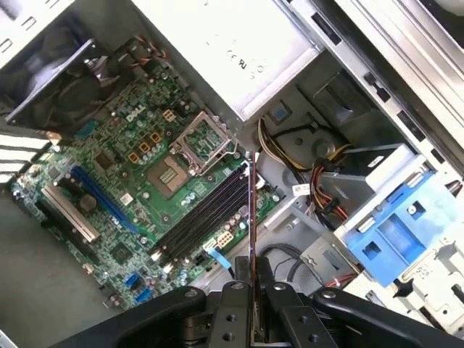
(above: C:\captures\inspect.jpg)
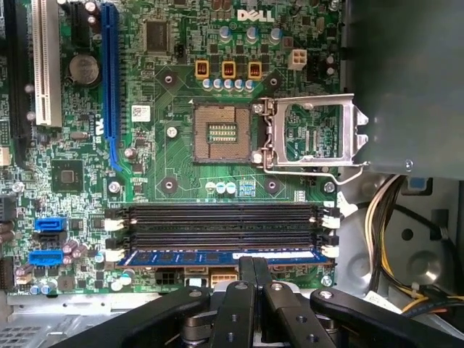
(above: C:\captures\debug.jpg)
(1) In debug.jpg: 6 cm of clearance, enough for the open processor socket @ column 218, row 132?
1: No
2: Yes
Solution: 2
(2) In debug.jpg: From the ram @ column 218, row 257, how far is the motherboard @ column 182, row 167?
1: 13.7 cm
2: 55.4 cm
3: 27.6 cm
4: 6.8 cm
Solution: 4
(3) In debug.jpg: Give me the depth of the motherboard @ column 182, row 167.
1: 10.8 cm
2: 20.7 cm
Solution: 2
